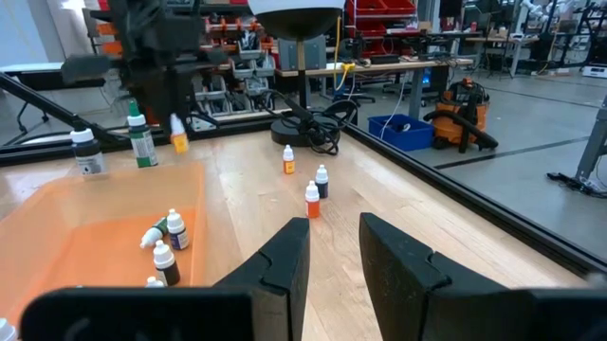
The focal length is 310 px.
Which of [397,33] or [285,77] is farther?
[397,33]

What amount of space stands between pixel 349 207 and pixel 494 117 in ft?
12.262

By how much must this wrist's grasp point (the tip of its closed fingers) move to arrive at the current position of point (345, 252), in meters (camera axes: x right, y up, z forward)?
(0.034, -0.069, 0.224)

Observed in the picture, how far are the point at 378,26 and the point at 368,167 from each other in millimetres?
3463

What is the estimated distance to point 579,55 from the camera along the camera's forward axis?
15.491ft

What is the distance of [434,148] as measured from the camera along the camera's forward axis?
273.4cm

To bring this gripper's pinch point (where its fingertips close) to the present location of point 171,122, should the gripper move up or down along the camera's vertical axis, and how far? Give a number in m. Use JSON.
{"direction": "up", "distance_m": 0.079}

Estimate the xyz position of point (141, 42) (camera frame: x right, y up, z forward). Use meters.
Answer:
(-0.180, 0.144, 0.334)

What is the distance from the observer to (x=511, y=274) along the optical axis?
0.294 m

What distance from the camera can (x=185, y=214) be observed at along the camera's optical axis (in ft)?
1.364

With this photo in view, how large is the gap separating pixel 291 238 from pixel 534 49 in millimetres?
6339

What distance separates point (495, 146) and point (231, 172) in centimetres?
273.1

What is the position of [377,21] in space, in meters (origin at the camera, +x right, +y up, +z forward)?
(0.815, 1.722, 3.458)

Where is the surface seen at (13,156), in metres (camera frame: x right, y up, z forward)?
(-0.574, 0.031, 0.595)

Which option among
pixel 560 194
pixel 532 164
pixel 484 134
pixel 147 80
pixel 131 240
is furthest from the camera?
pixel 484 134

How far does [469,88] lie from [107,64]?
2770 millimetres

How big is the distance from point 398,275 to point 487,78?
20.709 ft

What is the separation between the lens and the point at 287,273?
2.49 inches

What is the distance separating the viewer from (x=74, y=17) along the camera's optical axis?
3629 millimetres

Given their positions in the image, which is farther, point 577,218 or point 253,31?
point 253,31

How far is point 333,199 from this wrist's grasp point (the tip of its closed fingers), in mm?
333

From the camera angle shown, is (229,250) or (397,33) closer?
(229,250)

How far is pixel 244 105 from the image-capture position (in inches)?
91.47

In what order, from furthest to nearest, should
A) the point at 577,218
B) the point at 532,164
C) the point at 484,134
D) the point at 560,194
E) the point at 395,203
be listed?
1. the point at 484,134
2. the point at 532,164
3. the point at 560,194
4. the point at 577,218
5. the point at 395,203

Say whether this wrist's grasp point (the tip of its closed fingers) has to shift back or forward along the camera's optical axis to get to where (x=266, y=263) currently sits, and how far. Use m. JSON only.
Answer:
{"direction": "back", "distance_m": 0.042}

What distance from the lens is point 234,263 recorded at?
0.323m

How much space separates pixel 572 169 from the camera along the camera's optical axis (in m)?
2.266
